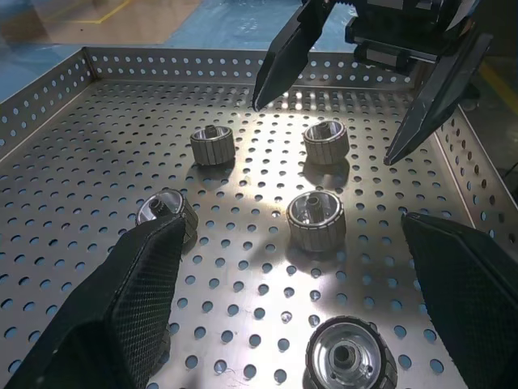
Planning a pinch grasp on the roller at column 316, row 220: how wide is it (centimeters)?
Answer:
3.3
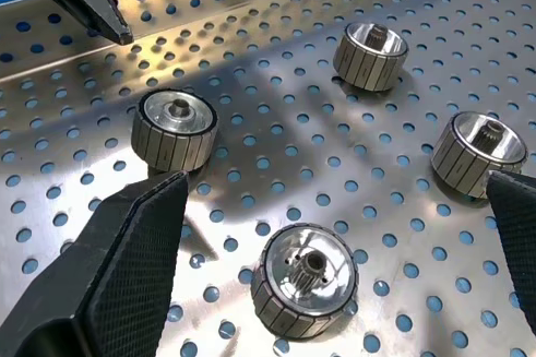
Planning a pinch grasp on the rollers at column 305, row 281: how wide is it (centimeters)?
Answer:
3.3
